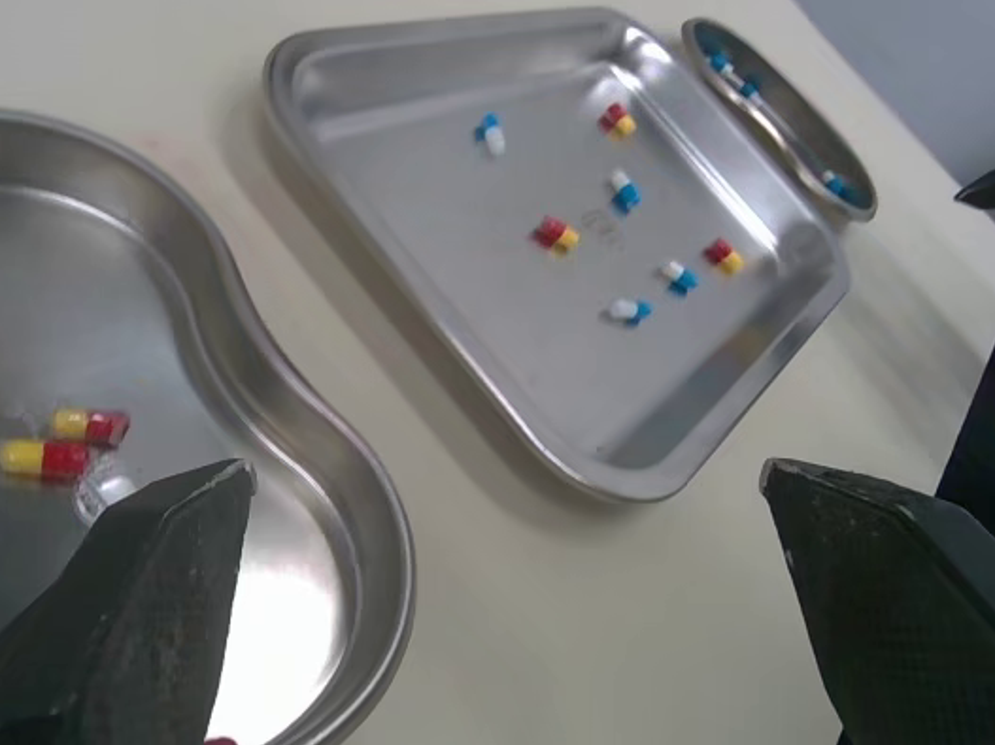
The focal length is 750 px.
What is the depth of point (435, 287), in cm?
23.8
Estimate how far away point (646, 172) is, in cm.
40.3
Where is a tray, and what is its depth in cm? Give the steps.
Pixel: (376, 106)
Opposite edges: (422, 22), (742, 414)
Apparent span = √((742 - 422)² + (414 - 22)²) = 506 px
Actual span ≈ 21.3 cm
Depth = focal length × actual span / apparent span = 750 × 21.3 / 506 = 31.6 cm
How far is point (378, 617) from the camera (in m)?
0.182
